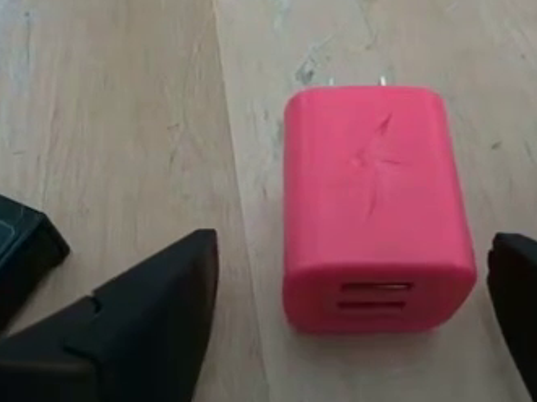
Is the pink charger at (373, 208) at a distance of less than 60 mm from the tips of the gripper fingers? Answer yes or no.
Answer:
yes
